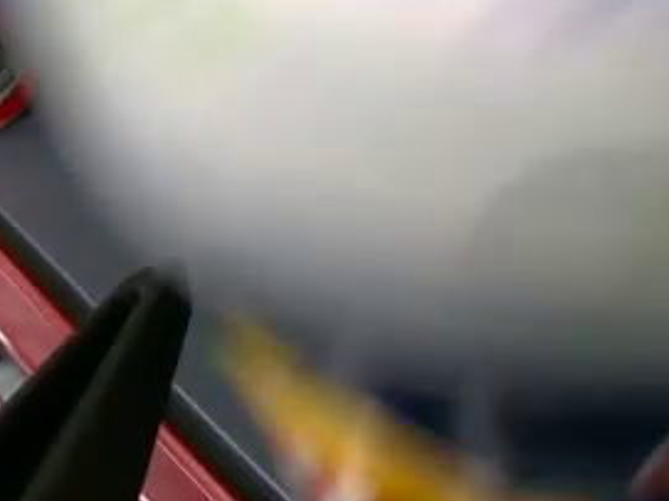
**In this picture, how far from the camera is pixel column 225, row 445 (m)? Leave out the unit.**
0.255

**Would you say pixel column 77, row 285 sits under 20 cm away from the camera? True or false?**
false

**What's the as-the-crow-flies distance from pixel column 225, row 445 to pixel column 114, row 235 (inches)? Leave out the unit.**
3.9

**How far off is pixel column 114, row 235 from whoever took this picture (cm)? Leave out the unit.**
31.2

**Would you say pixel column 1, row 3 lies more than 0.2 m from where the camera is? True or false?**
true

